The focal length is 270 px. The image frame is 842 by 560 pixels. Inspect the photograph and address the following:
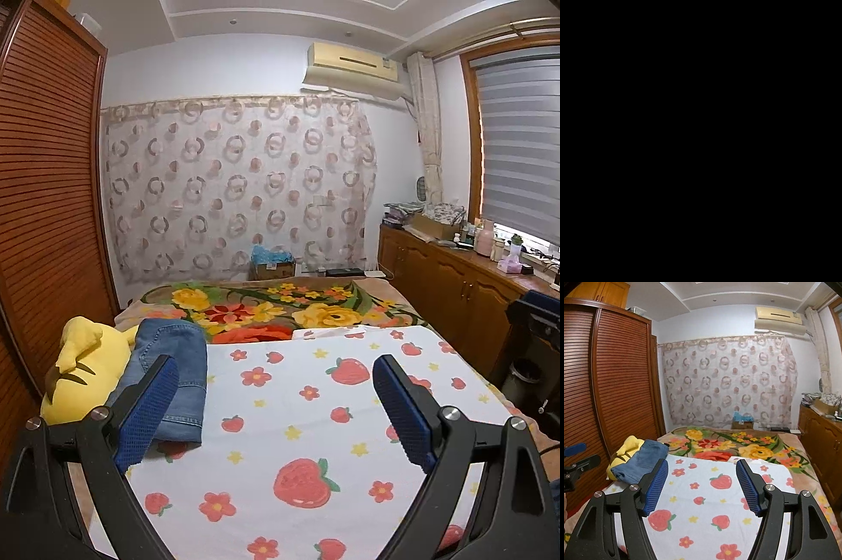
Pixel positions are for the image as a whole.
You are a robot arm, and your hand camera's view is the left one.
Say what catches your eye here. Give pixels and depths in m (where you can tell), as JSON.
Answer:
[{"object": "white strawberry-print sheet", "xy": [304, 430], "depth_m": 0.305}, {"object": "yellow plush toy", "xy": [84, 370], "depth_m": 0.482}, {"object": "cardboard box", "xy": [273, 267], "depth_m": 1.970}, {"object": "low wooden cabinet", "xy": [454, 284], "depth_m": 1.411}, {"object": "slatted wooden wardrobe", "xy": [24, 216]}, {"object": "folded blue jeans", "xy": [189, 360]}]

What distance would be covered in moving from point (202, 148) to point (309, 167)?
85.0 centimetres

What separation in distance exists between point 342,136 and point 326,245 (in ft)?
3.104

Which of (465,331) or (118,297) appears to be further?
(118,297)

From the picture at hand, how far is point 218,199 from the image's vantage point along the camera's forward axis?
6.342 feet

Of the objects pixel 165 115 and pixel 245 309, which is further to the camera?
pixel 165 115

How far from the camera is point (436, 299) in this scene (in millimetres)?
1591

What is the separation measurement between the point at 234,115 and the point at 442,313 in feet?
6.750

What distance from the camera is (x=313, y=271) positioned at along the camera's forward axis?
7.324 ft

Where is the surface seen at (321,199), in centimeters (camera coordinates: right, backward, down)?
(33.9, -207.1, -66.0)

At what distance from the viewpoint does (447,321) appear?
147.5cm

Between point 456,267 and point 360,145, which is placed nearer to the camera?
point 456,267

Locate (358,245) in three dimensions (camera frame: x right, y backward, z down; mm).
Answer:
(684, -2222, -305)

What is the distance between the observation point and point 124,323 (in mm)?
1003

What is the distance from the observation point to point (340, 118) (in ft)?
6.073

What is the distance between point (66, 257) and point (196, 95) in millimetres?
1587

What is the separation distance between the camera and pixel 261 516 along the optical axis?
0.191 m

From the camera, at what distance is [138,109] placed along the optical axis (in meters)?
1.509
